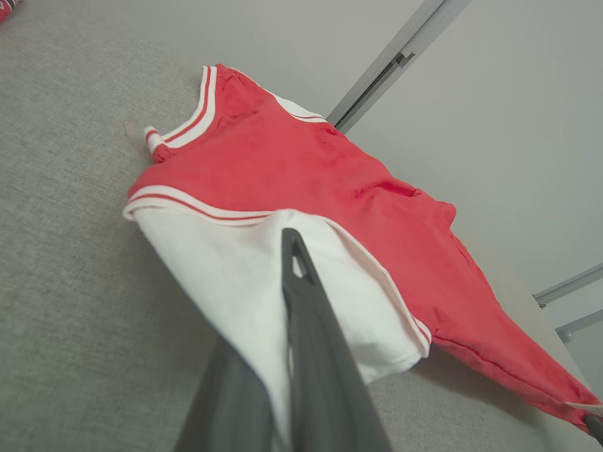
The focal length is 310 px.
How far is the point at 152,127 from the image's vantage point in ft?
0.671

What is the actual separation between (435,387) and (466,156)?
0.715 meters

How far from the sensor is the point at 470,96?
692 millimetres

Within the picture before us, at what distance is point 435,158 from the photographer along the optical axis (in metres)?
0.804

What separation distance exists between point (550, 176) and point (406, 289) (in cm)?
84.3

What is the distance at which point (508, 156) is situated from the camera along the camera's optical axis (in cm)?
79.3

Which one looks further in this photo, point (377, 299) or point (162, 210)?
point (377, 299)

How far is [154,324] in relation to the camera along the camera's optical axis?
13.9 cm

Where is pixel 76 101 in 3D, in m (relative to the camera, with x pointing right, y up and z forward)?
(-0.142, 0.079, 0.182)

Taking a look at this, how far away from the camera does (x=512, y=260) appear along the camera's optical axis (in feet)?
3.506

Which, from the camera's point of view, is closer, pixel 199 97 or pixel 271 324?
pixel 271 324

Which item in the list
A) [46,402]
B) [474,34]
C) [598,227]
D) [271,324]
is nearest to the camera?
[271,324]

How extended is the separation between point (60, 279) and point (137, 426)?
0.225 ft

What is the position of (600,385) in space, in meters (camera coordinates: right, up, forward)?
(1.016, -0.542, 1.037)

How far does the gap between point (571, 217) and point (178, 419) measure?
3.893 feet

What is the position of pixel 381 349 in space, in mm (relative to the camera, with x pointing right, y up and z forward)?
(34, -52, 132)

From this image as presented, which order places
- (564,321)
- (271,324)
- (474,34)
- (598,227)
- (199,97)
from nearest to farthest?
(271,324) → (199,97) → (474,34) → (598,227) → (564,321)

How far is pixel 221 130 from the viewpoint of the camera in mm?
246

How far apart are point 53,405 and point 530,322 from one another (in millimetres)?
585

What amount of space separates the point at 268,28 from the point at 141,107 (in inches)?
19.45

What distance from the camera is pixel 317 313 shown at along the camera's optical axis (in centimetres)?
7.4

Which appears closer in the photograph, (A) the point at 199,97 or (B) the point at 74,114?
(B) the point at 74,114

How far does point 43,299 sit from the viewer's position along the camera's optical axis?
118 millimetres
